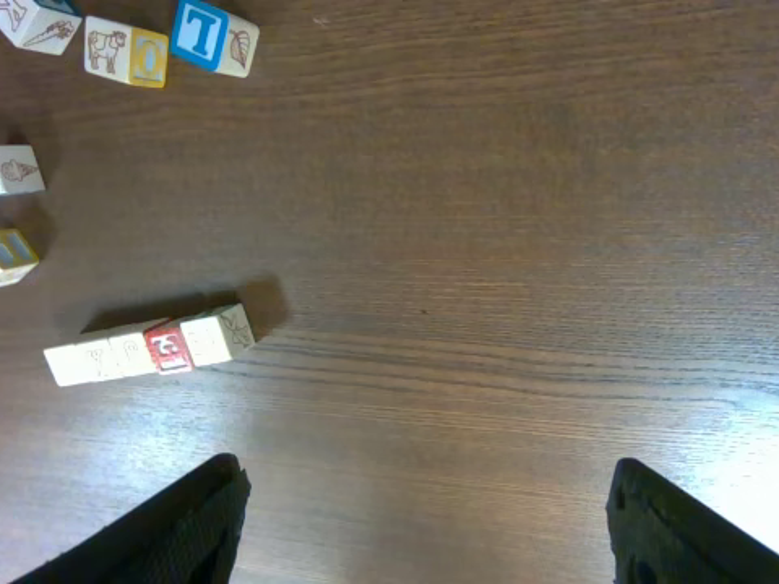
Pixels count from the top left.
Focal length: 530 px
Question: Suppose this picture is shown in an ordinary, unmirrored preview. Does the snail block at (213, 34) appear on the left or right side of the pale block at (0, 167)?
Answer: right

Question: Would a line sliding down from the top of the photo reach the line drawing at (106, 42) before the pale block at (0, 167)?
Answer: yes

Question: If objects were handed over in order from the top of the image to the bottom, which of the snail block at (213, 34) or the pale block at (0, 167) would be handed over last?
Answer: the pale block

